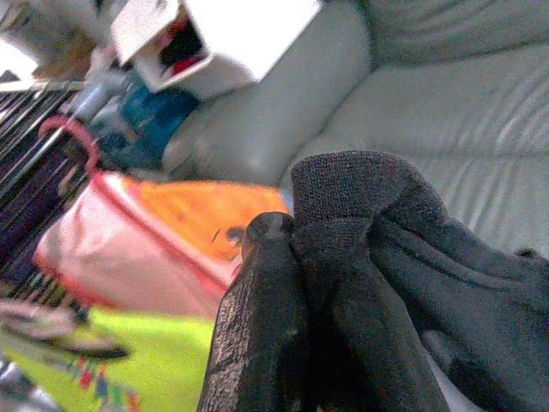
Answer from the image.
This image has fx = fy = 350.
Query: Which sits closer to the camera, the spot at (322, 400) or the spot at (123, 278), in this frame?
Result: The spot at (322, 400).
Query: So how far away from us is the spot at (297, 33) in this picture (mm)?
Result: About 808 mm.
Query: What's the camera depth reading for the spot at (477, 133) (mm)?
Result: About 581 mm.
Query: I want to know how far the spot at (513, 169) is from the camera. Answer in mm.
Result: About 499 mm.
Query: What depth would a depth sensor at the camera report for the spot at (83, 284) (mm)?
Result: About 414 mm.
